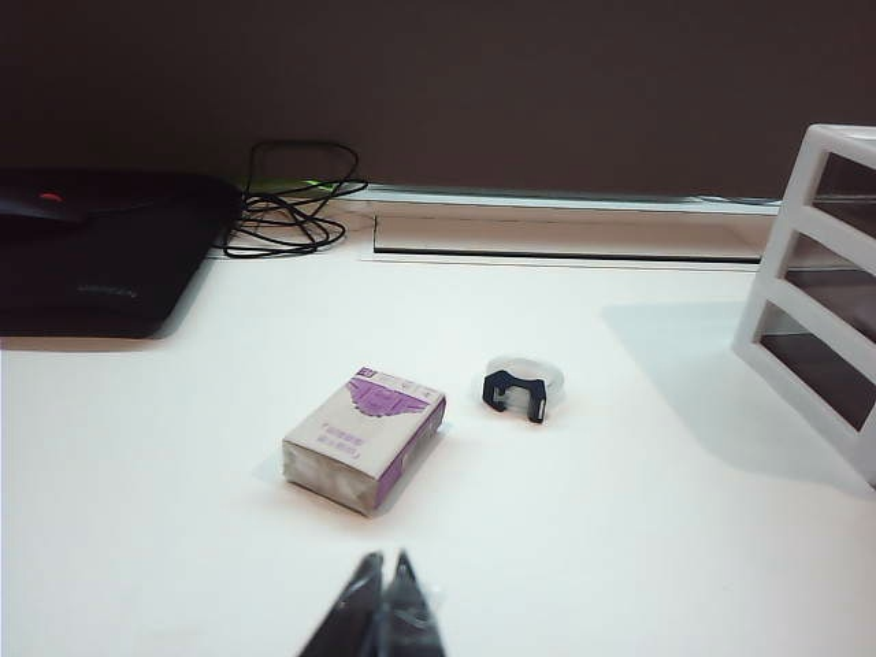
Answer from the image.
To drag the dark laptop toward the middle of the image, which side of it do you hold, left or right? Right
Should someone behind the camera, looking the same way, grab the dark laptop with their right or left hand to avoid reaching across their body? Left
